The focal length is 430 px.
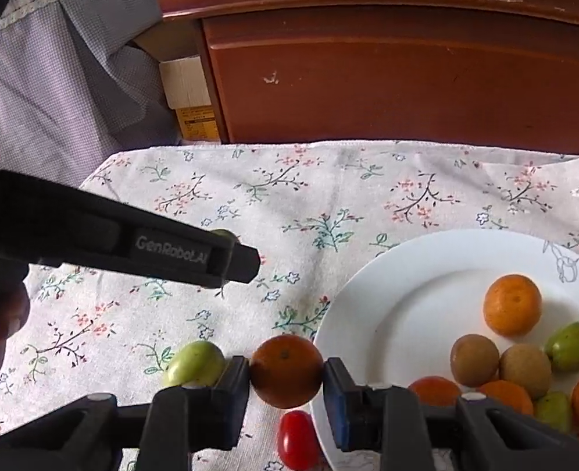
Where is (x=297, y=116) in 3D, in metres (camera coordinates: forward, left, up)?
(0.394, -0.008, 0.112)

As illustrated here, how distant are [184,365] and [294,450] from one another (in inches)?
2.88

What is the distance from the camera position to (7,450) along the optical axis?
0.056m

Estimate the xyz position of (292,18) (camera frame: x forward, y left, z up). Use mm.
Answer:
(330, -3, 182)

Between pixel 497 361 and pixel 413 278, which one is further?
pixel 413 278

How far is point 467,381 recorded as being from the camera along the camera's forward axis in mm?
187

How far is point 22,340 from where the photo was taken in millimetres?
268

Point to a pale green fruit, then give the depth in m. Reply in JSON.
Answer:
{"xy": [195, 363], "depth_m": 0.215}

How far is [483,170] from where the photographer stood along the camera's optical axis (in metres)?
0.342

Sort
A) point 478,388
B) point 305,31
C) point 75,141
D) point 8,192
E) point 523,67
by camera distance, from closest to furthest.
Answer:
1. point 8,192
2. point 478,388
3. point 523,67
4. point 305,31
5. point 75,141

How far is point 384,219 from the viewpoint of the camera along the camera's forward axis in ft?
1.026

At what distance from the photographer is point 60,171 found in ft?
1.920

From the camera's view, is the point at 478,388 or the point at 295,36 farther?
the point at 295,36

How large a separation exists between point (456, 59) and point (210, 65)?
8.93 inches

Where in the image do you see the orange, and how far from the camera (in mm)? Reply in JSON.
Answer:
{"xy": [286, 371], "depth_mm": 134}

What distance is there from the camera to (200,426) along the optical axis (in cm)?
9.4

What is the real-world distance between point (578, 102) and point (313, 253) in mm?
257

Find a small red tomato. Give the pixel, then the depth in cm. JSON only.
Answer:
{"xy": [297, 440], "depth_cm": 18.2}

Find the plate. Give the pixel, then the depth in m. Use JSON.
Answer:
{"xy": [406, 304], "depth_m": 0.244}

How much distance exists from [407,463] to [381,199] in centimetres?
27.8

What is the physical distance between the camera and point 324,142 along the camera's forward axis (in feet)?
1.296
